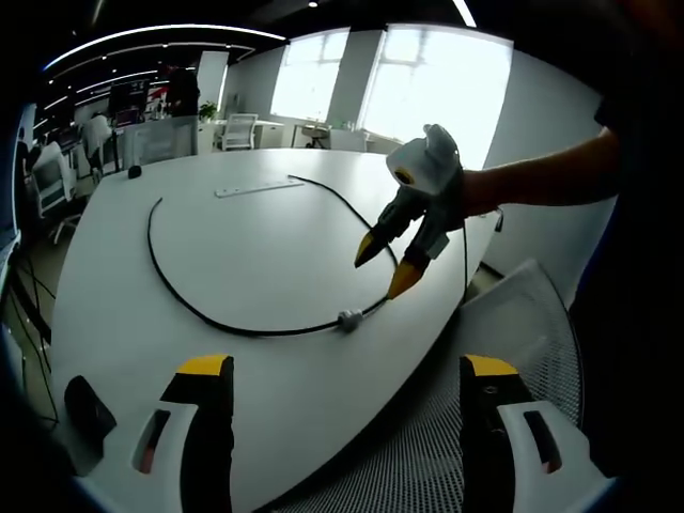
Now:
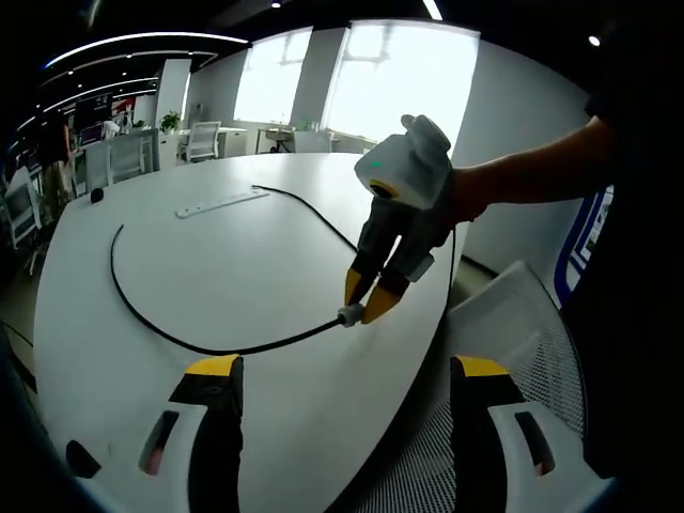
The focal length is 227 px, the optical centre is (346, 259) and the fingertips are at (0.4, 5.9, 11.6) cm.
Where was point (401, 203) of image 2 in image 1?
[416, 189]
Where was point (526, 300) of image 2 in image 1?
[537, 298]
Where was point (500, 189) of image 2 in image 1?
[511, 191]
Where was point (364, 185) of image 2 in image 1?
[392, 174]
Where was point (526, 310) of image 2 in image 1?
[536, 307]
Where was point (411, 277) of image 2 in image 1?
[431, 253]
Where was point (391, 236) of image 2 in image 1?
[410, 216]
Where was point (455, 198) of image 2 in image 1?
[465, 194]
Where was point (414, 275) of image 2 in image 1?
[432, 251]
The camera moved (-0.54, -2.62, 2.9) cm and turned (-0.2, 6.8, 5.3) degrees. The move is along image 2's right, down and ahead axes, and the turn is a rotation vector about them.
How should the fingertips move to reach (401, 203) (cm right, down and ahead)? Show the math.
Match in image 1: (416, 189)
Lens distortion: too large to triangulate
Depth ≈ 21.9 cm
Right of the camera ≈ 5.5 cm
Down from the camera ≈ -5.6 cm
Offset = (right, down, depth) - fingertips = (5.5, -5.6, 21.9) - (0.4, 5.9, 11.6) = (5.1, -11.5, 10.3) cm
Is that point where the fingertips would close? no
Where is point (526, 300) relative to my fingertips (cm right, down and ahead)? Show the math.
Match in image 1: (537, 298)
Lens distortion: too large to triangulate
Depth ≈ 22.1 cm
Right of the camera ≈ 23.3 cm
Down from the camera ≈ 5.3 cm
Offset = (right, down, depth) - fingertips = (23.3, 5.3, 22.1) - (0.4, 5.9, 11.6) = (22.9, -0.6, 10.5) cm
Is that point where the fingertips would close? no
